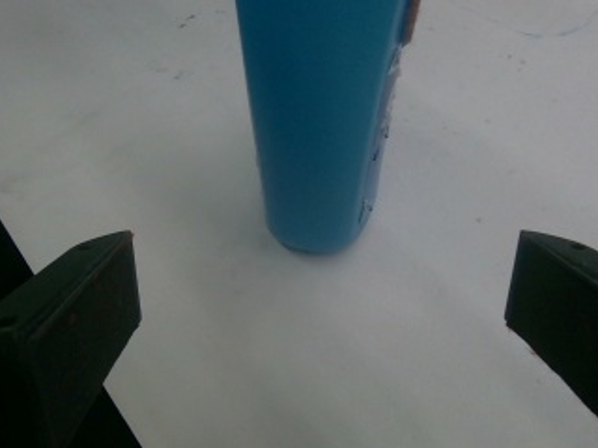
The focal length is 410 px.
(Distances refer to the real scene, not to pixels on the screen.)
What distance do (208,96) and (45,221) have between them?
150 mm

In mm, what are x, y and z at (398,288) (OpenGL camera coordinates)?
(57, -37, -235)

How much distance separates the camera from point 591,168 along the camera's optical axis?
272 mm

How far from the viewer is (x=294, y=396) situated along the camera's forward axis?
20.6cm

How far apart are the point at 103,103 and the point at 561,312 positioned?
0.341 metres

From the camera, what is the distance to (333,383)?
0.686ft

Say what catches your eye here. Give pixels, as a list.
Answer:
- bottle (322, 112)

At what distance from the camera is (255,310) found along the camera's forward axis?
0.754 feet

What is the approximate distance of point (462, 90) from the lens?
0.311 metres

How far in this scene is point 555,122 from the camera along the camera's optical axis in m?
0.295

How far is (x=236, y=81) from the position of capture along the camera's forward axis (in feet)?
1.071

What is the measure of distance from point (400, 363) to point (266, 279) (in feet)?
0.285

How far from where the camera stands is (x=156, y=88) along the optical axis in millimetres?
329

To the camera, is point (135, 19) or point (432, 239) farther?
point (135, 19)

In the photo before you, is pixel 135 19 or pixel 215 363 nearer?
pixel 215 363

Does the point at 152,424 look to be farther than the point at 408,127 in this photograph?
No

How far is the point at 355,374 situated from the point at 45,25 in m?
0.421

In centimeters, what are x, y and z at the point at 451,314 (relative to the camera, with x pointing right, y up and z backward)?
(8.3, -5.0, -22.5)
